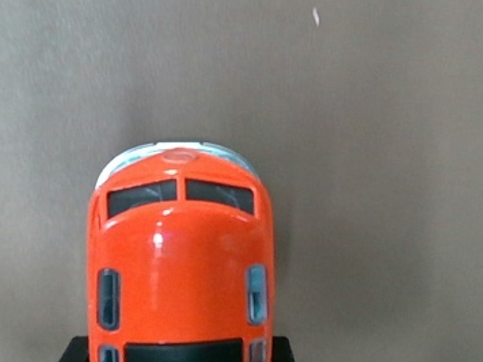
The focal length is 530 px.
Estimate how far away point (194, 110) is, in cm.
16.5
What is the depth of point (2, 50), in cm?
15.8
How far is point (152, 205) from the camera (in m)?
0.124
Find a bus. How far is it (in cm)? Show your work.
Position in the image: (178, 216)
Edge pixels: (89, 314), (272, 312)
Size in the image = √((272 - 89)² + (314 - 312)²) = 183 px
Actual size ≈ 4.4 cm
Distance = focal length · actual size / size in the image = 530 · 4.4 / 183 = 12.7 cm
